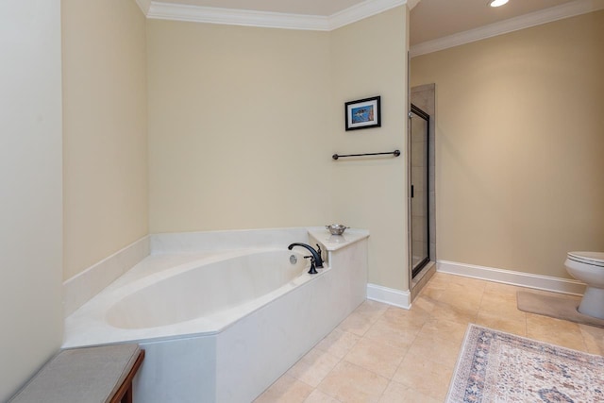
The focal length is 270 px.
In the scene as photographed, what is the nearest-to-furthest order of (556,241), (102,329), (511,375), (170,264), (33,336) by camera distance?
1. (33,336)
2. (102,329)
3. (511,375)
4. (170,264)
5. (556,241)

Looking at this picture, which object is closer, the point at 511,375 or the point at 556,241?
the point at 511,375

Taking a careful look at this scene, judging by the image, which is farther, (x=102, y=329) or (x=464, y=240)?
(x=464, y=240)

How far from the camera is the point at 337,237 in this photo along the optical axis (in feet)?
7.58

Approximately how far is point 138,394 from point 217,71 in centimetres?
227

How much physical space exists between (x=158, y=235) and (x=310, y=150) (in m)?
1.52

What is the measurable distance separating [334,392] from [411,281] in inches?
53.5

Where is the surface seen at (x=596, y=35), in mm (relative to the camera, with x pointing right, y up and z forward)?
(2485, 1400, 2307)

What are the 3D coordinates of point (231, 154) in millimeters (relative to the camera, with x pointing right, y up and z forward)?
(-620, 416, 2412)

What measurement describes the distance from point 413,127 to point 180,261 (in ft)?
8.02

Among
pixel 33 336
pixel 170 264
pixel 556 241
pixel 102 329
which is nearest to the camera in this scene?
pixel 33 336

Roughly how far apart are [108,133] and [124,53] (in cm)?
63

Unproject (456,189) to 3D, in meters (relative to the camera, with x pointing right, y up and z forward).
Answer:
(1.66, 0.13, 2.95)

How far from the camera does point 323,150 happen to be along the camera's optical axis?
2.61m

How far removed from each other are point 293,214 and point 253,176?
52 centimetres

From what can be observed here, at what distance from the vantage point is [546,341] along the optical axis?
176 cm

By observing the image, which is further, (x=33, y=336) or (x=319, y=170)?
(x=319, y=170)

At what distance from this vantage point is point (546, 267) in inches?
101

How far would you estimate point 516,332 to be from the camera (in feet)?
6.13

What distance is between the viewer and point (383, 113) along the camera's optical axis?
2291mm

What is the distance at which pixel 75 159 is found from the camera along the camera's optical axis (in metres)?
1.32

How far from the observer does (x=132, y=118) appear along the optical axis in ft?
6.41

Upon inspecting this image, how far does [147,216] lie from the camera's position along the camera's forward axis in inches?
88.7
